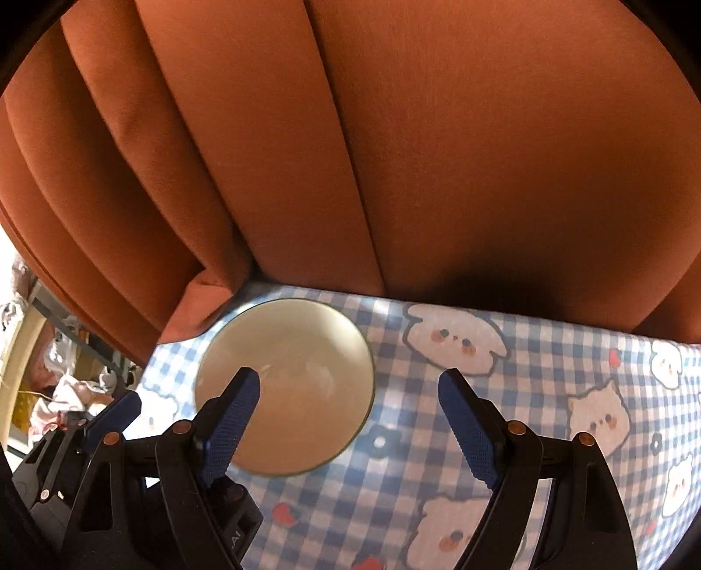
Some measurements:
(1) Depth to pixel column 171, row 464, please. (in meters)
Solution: 0.05m
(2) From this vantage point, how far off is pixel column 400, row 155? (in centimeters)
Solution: 14cm
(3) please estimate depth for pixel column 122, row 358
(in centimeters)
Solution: 107cm
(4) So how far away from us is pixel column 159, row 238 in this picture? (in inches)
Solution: 11in
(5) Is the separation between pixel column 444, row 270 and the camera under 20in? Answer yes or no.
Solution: Yes
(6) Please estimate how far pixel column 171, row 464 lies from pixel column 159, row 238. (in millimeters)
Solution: 317mm
